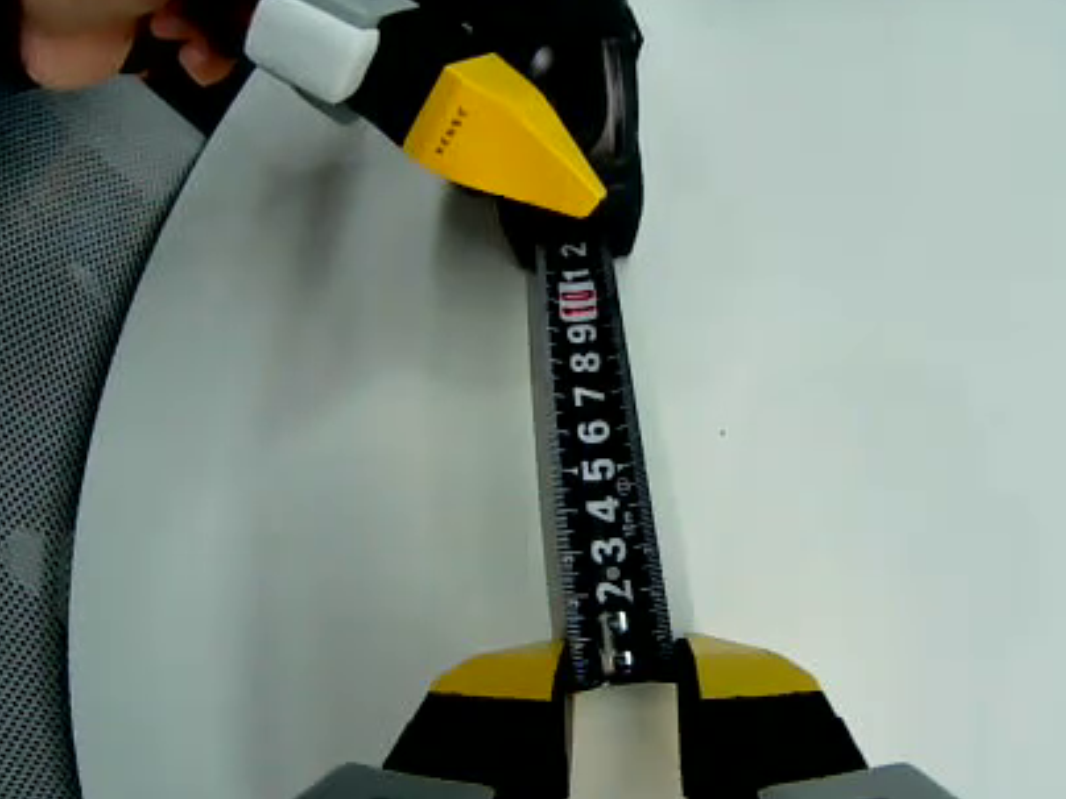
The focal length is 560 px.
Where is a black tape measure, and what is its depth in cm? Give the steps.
Pixel: (597, 507)
Opposite edges: (541, 470), (642, 454)
Apparent size = √((642 − 541)² + (470 − 454)²) = 102 px
Actual size ≈ 2.4 cm
Distance from the camera = focal length × actual size ÷ apparent size = 560 × 2.4 ÷ 102 = 13.2 cm
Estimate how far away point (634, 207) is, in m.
0.158
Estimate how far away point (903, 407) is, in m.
0.152
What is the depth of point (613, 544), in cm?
11.9
